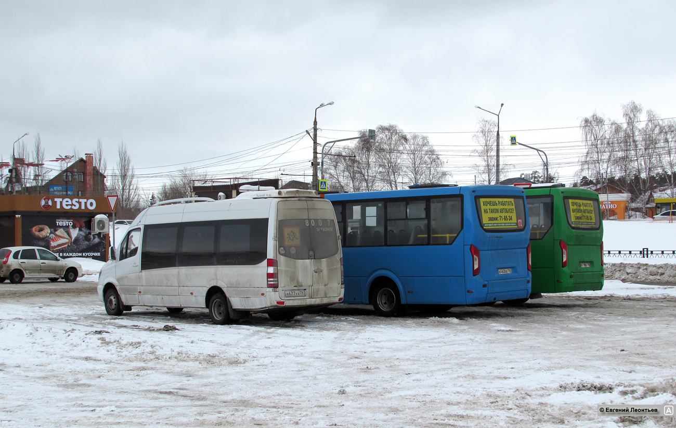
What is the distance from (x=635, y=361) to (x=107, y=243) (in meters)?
38.0

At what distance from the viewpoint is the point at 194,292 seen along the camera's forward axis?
13.2 m

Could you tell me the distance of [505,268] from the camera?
13.3m

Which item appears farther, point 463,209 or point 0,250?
point 0,250

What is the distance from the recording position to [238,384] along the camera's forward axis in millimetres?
7242

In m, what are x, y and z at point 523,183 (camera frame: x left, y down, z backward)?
(-4.96, -0.82, -17.02)

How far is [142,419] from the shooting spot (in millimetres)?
5676

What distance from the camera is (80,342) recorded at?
9906 mm

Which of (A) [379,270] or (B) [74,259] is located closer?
(A) [379,270]

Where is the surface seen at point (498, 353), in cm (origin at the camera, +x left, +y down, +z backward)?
(-225, 195, -890)

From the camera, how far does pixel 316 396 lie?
260 inches

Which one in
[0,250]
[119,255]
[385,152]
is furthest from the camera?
[385,152]

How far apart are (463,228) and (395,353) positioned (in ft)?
14.9

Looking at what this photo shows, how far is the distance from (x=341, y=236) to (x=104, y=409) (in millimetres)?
9591

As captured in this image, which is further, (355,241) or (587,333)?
(355,241)

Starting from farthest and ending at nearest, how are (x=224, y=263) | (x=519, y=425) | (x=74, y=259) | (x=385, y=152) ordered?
1. (x=385, y=152)
2. (x=74, y=259)
3. (x=224, y=263)
4. (x=519, y=425)

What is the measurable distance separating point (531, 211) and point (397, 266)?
398 centimetres

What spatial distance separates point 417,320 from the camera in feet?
43.3

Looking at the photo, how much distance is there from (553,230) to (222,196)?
25.8ft

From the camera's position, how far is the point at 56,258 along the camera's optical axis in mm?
28672

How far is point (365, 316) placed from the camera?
565 inches

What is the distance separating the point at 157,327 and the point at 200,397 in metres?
5.86

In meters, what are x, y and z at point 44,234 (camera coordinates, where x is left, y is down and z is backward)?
(17.85, 1.27, -38.78)
